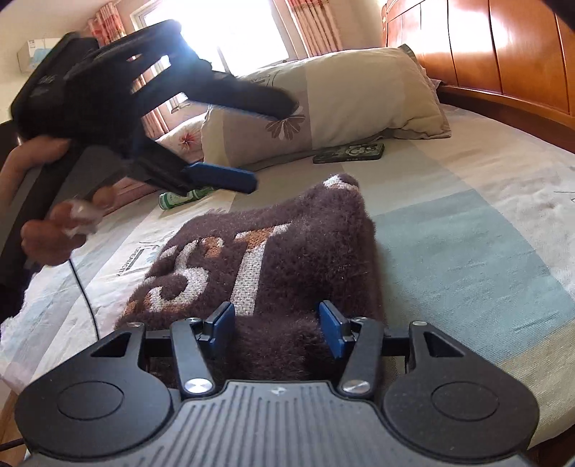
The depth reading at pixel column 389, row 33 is 42.5 in.
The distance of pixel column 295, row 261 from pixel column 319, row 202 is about 2.8 in.
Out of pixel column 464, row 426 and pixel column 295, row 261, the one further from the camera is pixel column 295, row 261.
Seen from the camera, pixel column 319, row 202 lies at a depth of 9.3 in.
